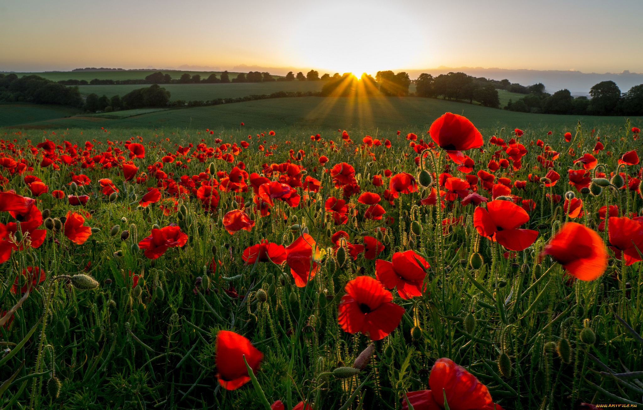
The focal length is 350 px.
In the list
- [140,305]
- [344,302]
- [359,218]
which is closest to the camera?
[344,302]

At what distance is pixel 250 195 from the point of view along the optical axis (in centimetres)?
365

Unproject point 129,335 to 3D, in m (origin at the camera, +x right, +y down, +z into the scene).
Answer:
(-0.74, 0.50, 1.35)

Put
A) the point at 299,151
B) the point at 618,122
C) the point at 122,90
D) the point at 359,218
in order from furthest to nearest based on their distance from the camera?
the point at 122,90 → the point at 618,122 → the point at 299,151 → the point at 359,218

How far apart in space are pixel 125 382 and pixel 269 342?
1.76ft

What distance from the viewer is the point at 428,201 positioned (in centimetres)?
171

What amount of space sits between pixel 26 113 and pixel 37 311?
5607cm

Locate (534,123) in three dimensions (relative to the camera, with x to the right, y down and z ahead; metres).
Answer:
(15.80, -6.02, 25.78)

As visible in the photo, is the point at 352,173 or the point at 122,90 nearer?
the point at 352,173

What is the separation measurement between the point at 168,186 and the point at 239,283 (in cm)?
234

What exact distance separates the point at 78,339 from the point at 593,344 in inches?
81.5

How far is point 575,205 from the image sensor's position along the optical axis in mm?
2078

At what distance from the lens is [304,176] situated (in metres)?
4.18

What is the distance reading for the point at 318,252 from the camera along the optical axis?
144 cm

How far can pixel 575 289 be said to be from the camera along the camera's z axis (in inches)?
48.0

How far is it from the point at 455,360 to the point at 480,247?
5.10 feet

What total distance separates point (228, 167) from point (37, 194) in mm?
2535

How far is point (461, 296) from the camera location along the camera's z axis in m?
1.62

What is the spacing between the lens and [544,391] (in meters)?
1.01

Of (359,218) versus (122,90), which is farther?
(122,90)

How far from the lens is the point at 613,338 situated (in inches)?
48.0

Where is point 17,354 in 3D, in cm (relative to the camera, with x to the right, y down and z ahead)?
(-116, 57, 133)

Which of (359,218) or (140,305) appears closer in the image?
(140,305)
